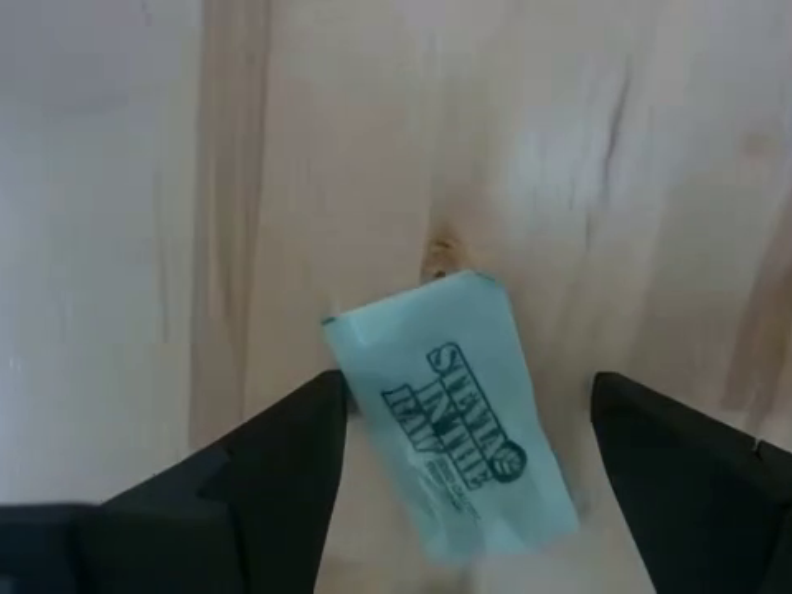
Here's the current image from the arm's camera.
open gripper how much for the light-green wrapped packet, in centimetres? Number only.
3.5
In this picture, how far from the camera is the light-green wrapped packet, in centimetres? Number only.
11.1
